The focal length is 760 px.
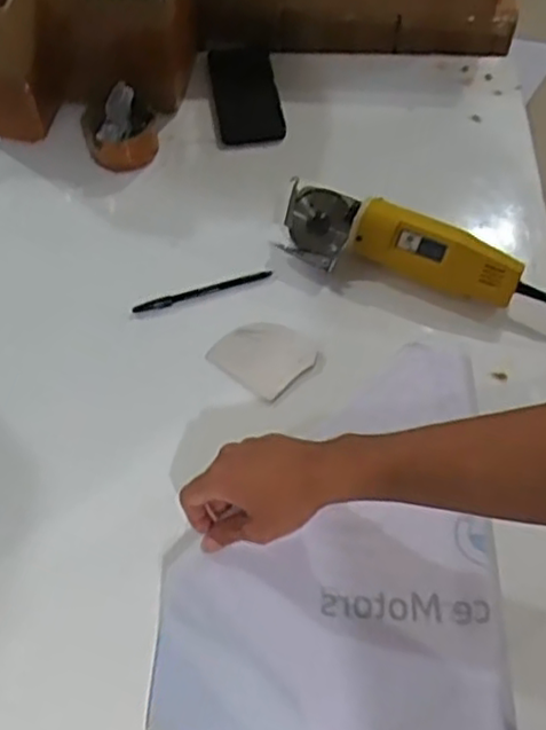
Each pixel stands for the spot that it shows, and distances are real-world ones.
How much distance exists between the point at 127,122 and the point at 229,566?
53.3cm

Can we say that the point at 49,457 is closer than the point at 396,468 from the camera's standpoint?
No

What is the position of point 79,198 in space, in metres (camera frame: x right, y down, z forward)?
(-0.222, -0.191, 0.854)

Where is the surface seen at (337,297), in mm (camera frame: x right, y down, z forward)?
(65, -69, 767)

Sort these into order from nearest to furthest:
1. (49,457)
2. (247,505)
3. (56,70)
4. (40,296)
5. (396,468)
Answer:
(396,468) < (247,505) < (49,457) < (40,296) < (56,70)

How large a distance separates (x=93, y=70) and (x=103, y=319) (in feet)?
1.128

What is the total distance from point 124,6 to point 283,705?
28.64 inches

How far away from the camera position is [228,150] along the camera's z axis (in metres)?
0.895

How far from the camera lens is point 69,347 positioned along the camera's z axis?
73.5 centimetres

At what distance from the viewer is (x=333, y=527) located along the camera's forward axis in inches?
25.05

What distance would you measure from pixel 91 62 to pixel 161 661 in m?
0.672

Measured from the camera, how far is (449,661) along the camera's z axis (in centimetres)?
58.4

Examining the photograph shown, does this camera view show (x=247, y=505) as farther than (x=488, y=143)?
No

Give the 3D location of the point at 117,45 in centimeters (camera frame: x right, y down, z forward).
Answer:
(-18.3, -37.5, 86.7)

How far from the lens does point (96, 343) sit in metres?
0.736

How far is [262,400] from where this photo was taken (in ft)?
2.318

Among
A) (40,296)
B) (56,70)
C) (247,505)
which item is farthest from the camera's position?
(56,70)

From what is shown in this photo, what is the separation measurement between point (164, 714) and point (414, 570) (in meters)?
0.221

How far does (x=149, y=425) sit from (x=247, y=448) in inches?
5.52

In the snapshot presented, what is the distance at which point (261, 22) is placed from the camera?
103.3cm

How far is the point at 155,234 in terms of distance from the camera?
824mm

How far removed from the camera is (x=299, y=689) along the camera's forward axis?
57.6cm
